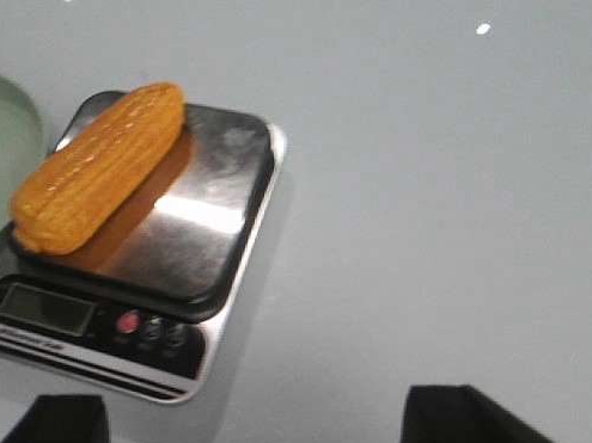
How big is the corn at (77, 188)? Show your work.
Real size ≈ 13.1 cm
Edges: (22, 244), (178, 88)
Size in the image = √((178 − 22)² + (244 − 88)²) = 221 px
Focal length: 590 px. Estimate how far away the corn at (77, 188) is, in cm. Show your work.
Distance = focal length × real size / size in the image = 590 × 13.1 / 221 = 35.0 cm
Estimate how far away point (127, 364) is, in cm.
32.0
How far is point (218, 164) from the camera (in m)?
0.366
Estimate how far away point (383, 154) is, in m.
0.405
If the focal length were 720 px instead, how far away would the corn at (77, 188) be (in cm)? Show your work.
Distance = focal length × real size / size in the image = 720 × 13.1 / 221 = 42.7 cm
